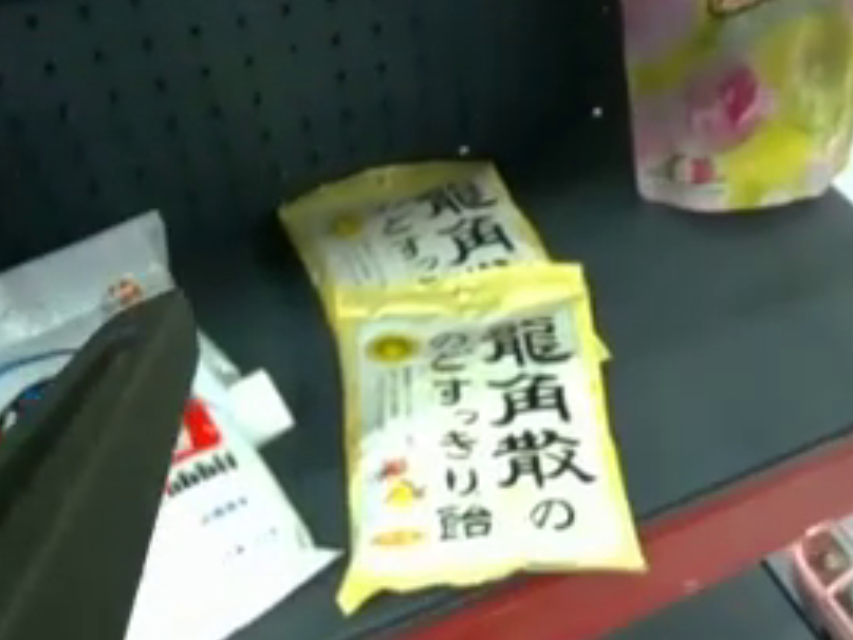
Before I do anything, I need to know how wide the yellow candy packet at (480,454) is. 12 cm.
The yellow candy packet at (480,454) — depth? 48 cm.
